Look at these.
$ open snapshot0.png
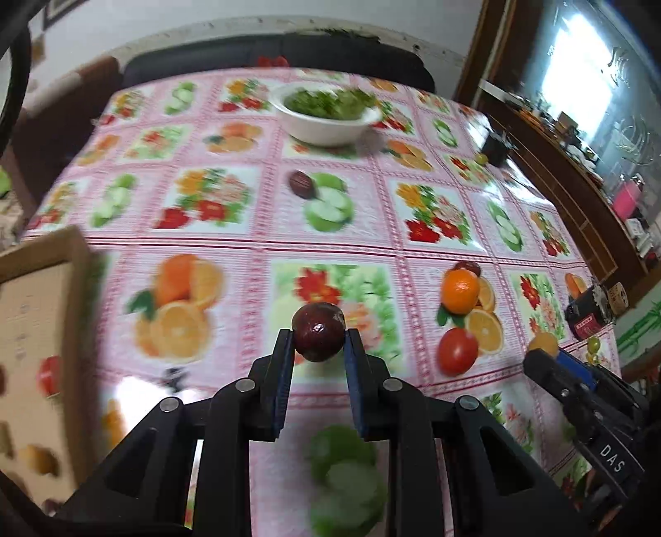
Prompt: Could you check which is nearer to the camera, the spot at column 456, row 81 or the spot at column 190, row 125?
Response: That would be the spot at column 190, row 125.

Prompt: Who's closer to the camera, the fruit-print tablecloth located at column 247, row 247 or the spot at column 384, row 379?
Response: The nearer one is the spot at column 384, row 379.

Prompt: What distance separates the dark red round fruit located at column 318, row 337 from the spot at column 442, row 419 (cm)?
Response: Around 6.4 centimeters, point to point.

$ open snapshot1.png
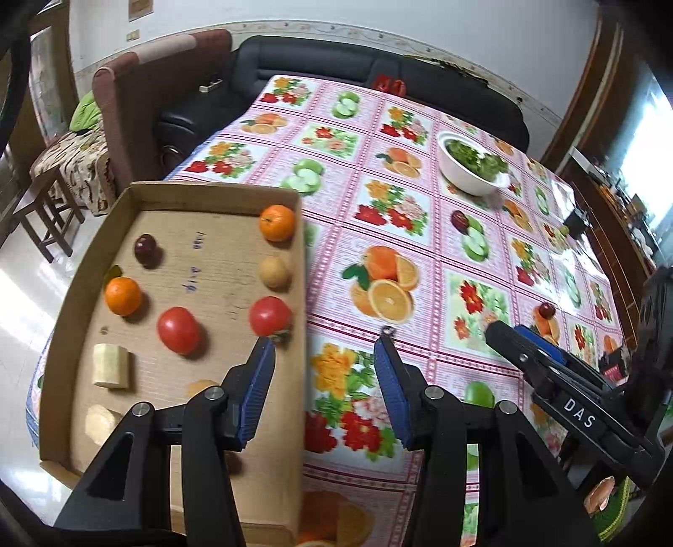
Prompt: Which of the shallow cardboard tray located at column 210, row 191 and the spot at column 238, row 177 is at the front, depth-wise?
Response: That's the shallow cardboard tray located at column 210, row 191.

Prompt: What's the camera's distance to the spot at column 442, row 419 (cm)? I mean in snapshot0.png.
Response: Somewhere near 6.3 centimeters.

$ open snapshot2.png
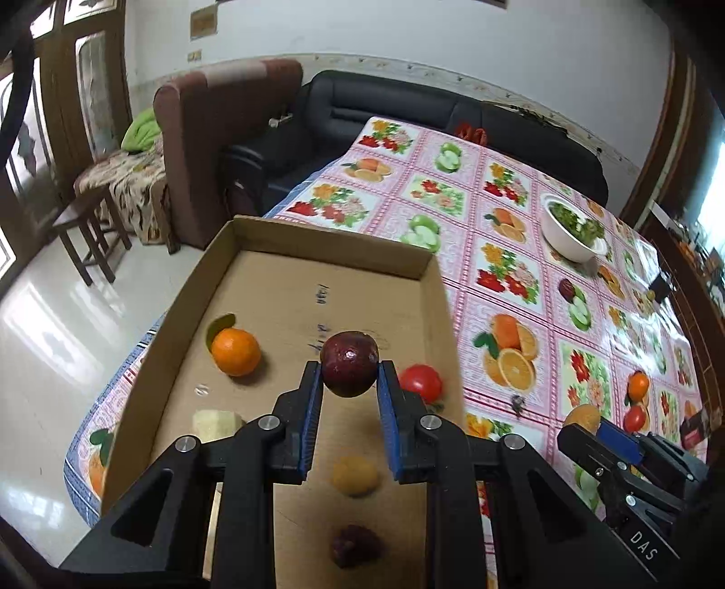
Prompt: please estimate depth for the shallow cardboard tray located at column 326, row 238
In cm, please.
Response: The camera is 25.9 centimeters from the shallow cardboard tray located at column 326, row 238.

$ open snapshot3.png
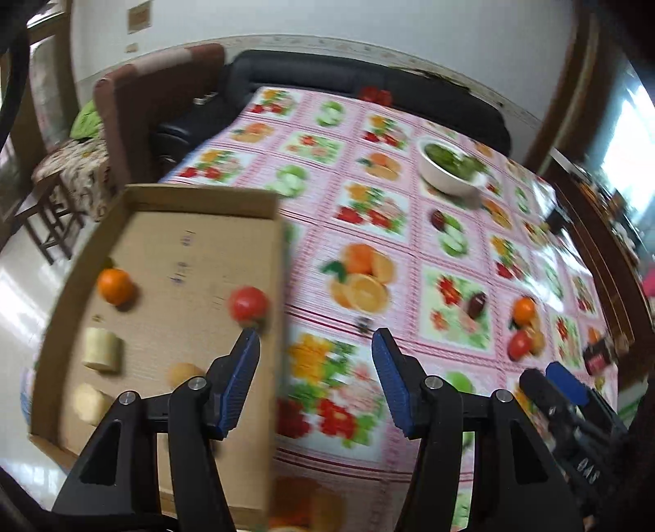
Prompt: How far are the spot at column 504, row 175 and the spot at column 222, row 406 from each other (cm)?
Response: Close to 68.5 centimeters.

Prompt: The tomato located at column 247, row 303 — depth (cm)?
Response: The tomato located at column 247, row 303 sits about 18.8 centimeters away.

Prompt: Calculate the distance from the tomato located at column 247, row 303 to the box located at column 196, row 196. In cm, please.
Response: Estimated: 15.5 centimeters.

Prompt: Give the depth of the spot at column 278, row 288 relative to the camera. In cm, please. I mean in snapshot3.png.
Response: 19.2 centimeters, roughly.

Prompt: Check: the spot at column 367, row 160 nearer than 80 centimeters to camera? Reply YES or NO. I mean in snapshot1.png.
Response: YES.

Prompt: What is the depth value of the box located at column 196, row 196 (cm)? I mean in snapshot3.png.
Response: 25.9 centimeters from the camera.

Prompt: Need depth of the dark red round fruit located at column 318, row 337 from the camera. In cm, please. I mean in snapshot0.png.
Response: I'd say 11.1 centimeters.

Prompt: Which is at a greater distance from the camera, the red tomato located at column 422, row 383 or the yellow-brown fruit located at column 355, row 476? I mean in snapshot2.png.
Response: The red tomato, it's more distant.

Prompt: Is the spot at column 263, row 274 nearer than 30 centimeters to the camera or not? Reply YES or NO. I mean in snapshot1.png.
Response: YES.

